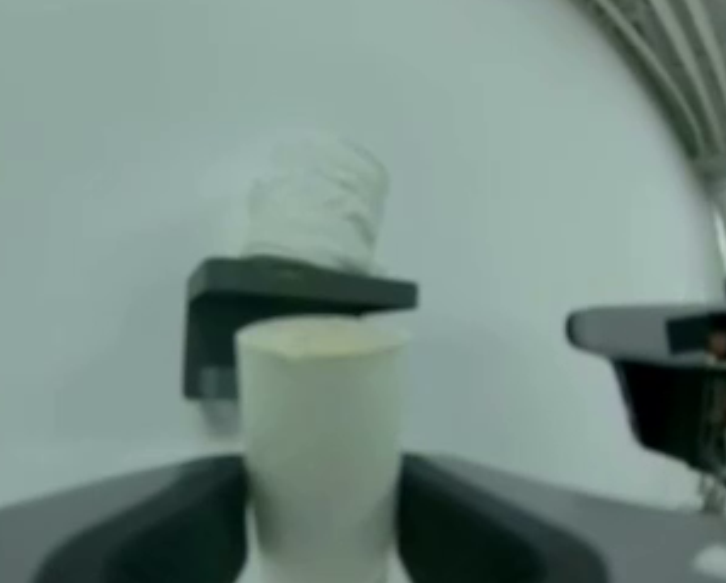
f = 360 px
Prompt: From where this photo was taken, how far away is the roll at column 321, row 195?
Response: 248 mm

Prompt: Not the pixel distance, the real one: how far is the holder at column 295, row 297 from the roll at column 321, row 195?
Response: 74 mm

Prompt: Depth of point column 452, row 331 from the viewer?
Response: 431 mm

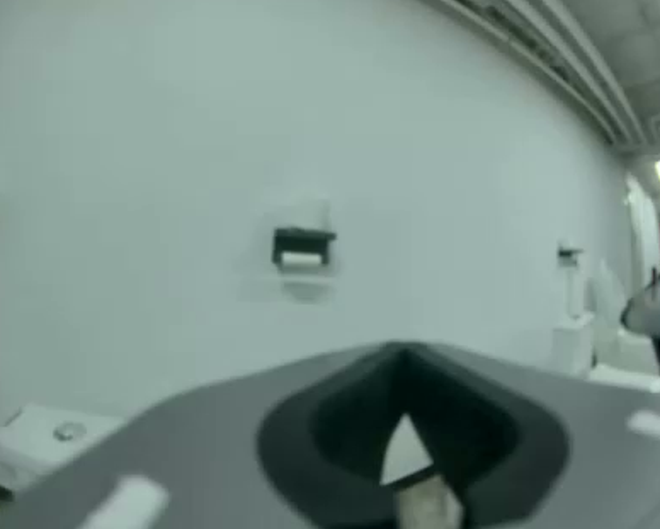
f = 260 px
Prompt: From where this photo was taken, how far away is point column 247, row 349?
Response: 777 mm

Prompt: Not the pixel distance, the real one: how far is point column 521, row 310 from point column 376, row 138?
Response: 1177 mm

Prompt: Depth of point column 376, row 138 from the viewer?
Response: 878 mm

